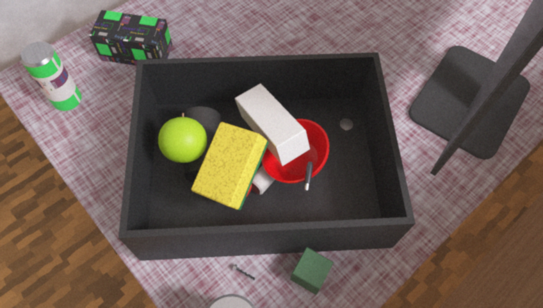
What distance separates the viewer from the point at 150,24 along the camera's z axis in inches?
32.43

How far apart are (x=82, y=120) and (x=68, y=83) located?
0.072 m

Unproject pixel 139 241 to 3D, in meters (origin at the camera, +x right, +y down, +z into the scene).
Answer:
(-0.180, 0.119, 0.602)

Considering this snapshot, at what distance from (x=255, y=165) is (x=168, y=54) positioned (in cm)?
36.6

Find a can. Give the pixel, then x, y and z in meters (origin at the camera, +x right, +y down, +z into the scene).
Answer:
[50,75], at (-0.363, -0.129, 0.725)

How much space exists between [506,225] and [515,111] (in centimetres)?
77.5

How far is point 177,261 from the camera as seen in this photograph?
690 millimetres

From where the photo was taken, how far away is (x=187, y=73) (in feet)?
2.448

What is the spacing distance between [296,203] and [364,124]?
202mm

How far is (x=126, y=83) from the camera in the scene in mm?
847

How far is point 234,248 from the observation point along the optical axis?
0.656 metres

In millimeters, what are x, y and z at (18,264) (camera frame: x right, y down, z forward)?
(-783, 339, 1363)

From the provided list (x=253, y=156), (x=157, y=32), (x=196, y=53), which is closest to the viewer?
(x=253, y=156)

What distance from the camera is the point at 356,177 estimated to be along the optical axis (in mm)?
761

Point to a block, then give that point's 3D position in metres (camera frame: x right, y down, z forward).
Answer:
(273, 124), at (0.002, -0.045, 0.671)

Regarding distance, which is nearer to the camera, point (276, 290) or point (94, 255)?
point (276, 290)

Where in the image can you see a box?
(130,37)

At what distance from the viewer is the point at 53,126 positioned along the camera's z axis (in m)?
0.799

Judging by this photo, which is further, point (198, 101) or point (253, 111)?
point (198, 101)

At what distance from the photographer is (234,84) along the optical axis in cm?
78.0
